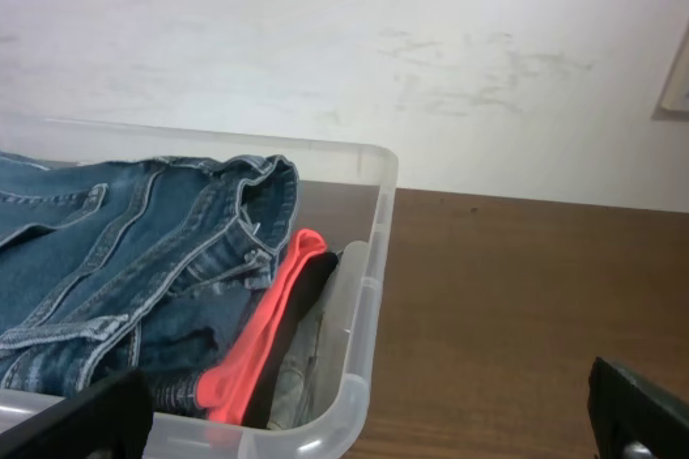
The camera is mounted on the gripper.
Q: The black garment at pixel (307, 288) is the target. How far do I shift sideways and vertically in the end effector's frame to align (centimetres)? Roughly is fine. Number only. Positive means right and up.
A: [-3, -8]
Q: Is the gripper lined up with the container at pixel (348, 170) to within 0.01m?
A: No.
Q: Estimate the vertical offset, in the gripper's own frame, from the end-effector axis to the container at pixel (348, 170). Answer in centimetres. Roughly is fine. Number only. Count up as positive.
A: -3
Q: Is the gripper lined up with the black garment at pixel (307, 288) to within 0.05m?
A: No.
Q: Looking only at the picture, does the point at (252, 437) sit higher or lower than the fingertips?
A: Lower.
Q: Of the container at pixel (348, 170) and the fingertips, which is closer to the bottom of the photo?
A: The fingertips.
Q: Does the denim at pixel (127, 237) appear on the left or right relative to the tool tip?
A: left
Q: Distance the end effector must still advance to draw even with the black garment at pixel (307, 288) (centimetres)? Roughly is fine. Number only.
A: 18
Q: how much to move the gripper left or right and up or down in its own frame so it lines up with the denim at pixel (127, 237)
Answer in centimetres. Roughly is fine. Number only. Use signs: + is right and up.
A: [-14, -4]
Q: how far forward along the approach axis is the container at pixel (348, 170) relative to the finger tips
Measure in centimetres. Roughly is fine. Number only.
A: 27
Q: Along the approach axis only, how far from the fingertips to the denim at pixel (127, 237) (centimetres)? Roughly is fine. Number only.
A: 17
